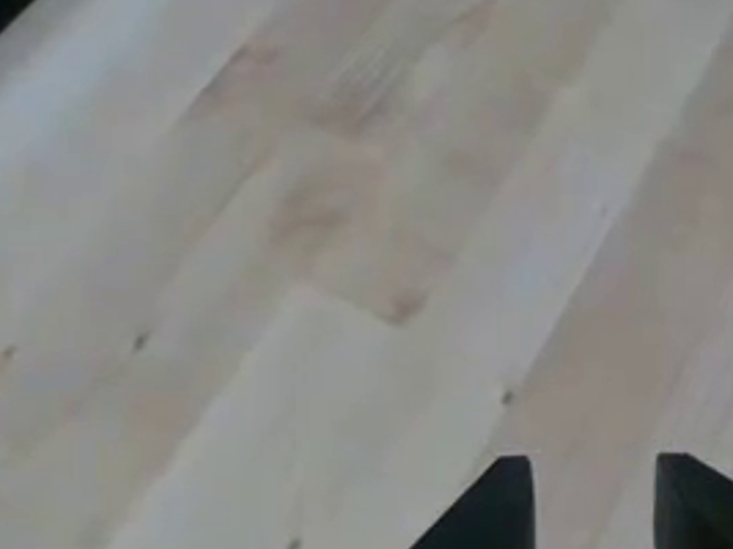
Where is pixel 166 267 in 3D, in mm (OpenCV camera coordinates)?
(-74, -2, 353)

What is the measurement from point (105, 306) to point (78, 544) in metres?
0.090

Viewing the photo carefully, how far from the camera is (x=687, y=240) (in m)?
0.309

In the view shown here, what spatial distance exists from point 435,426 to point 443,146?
0.387 feet

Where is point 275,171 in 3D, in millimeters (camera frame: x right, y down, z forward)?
(-34, -40, 367)

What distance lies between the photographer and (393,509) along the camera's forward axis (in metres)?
0.283

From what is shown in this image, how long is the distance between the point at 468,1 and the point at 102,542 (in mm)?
262

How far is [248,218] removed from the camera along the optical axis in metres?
0.357

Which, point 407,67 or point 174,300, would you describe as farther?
point 407,67

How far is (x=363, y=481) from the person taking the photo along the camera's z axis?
0.951ft

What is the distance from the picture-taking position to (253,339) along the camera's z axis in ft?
1.076

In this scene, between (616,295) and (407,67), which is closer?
(616,295)

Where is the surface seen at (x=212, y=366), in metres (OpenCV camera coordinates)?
(-0.053, 0.033, 0.326)

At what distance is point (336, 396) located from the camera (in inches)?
12.15

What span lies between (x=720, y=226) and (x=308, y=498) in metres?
0.173

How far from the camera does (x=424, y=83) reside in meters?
0.375

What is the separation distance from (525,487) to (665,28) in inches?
12.47

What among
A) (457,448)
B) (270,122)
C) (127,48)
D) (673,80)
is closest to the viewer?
(457,448)

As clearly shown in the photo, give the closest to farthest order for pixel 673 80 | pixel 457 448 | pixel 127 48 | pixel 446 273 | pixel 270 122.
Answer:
pixel 457 448
pixel 446 273
pixel 673 80
pixel 270 122
pixel 127 48

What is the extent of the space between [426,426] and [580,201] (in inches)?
4.09

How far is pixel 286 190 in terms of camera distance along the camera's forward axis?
0.361m

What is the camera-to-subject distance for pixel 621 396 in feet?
0.934
